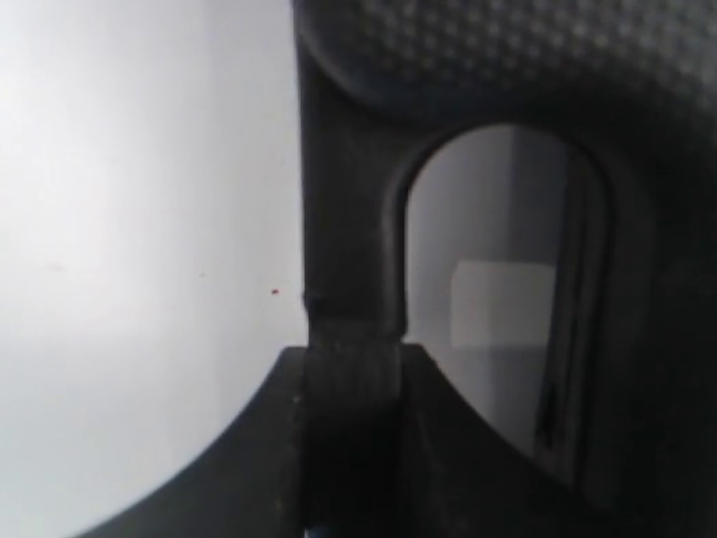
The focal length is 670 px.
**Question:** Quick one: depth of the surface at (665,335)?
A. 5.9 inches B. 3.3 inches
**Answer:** B

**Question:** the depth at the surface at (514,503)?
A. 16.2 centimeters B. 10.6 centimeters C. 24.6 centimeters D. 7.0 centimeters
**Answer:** D

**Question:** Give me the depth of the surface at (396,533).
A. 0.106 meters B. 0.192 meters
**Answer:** A

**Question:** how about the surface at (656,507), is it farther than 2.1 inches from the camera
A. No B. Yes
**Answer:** B

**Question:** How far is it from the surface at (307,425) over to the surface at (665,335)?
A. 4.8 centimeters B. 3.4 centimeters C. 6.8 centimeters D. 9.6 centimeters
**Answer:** A

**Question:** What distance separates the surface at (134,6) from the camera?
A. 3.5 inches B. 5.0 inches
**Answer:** B

